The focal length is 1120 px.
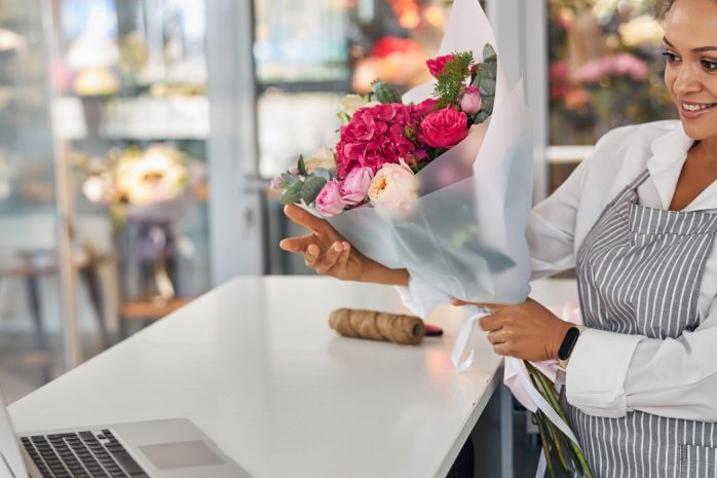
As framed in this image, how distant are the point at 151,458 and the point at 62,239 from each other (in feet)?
9.14

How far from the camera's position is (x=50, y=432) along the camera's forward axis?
155 centimetres

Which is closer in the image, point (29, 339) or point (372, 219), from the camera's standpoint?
point (372, 219)

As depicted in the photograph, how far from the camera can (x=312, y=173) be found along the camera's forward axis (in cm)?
168

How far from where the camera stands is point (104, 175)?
4.04m

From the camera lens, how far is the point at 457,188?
148cm

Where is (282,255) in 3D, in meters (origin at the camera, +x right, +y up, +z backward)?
(-0.24, -0.05, -3.63)

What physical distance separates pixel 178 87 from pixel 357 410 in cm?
237

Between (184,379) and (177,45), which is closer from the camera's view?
(184,379)

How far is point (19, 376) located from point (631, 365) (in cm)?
314

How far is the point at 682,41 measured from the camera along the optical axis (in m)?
1.69

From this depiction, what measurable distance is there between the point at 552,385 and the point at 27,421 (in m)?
0.82

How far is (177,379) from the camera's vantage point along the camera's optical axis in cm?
185

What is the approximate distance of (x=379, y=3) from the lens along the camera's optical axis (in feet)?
11.2

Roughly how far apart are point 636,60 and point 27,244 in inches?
95.2

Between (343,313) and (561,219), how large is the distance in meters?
0.44

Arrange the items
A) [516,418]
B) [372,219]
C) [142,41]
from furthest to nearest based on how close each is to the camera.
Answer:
[142,41]
[516,418]
[372,219]

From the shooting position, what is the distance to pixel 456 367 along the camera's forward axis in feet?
6.20

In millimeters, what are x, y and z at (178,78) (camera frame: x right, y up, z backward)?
(-613, 545, -3804)

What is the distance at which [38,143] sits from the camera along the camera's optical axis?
4227 mm

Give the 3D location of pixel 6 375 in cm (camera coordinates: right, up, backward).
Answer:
(-135, -52, -430)

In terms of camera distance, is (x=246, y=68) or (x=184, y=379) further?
(x=246, y=68)

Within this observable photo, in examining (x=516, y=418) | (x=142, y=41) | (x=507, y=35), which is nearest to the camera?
(x=516, y=418)
